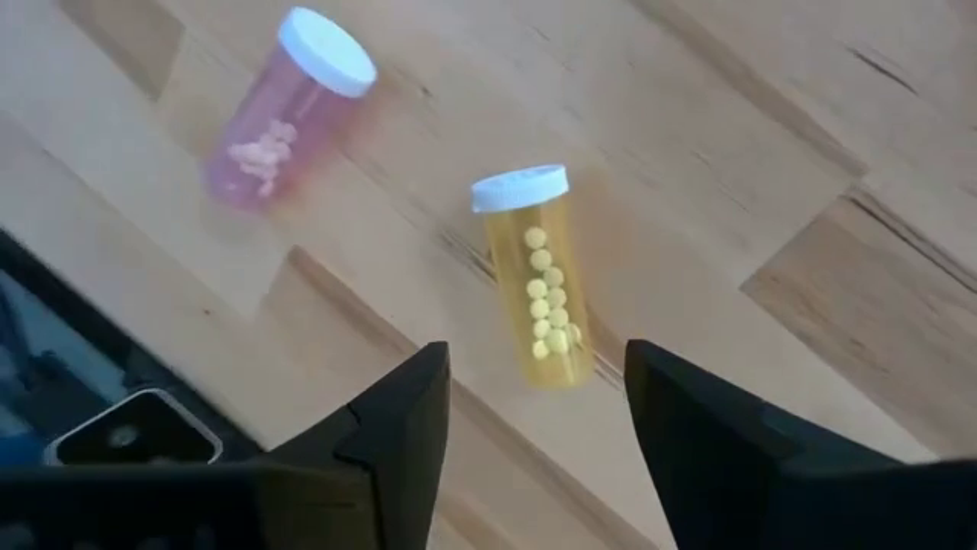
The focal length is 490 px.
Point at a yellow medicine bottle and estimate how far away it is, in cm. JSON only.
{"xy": [521, 197], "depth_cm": 13.4}
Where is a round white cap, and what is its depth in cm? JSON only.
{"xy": [327, 52], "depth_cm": 13.4}
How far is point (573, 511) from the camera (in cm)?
17.9
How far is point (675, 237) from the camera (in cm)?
13.9
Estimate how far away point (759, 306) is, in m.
0.139
